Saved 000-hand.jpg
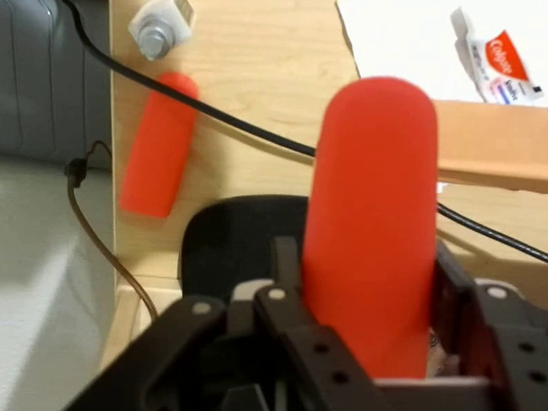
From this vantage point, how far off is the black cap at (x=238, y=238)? 16.5 inches
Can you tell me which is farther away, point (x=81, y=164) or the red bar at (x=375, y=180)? point (x=81, y=164)
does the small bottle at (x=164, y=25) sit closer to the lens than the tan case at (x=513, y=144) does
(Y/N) Y
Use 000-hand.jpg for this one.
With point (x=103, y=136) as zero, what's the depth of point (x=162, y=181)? -23.2 inches
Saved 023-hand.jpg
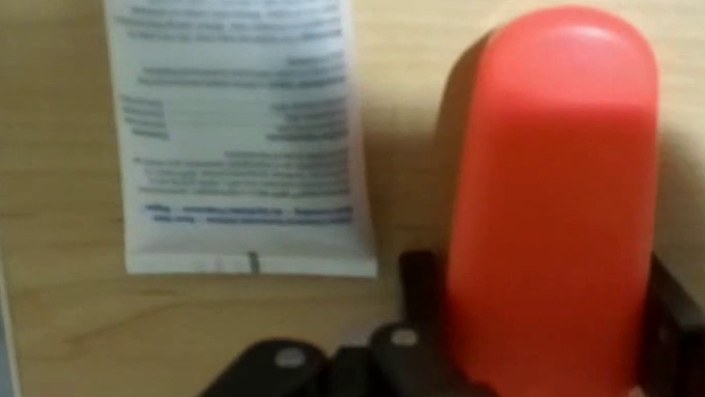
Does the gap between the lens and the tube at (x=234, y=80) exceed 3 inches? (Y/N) Y
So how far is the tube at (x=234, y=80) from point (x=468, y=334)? 2.6 inches
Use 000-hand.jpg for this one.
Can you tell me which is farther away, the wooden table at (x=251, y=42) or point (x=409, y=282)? the wooden table at (x=251, y=42)
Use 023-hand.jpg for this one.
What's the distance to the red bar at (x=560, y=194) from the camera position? 5.6 inches
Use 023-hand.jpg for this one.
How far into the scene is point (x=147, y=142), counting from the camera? 5.7 inches
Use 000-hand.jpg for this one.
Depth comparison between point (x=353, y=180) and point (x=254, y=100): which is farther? point (x=254, y=100)
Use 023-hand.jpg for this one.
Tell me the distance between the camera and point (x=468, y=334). 5.9 inches
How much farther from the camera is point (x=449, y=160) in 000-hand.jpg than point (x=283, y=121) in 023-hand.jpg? 8.2 inches
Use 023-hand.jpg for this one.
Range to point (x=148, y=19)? 5.1 inches
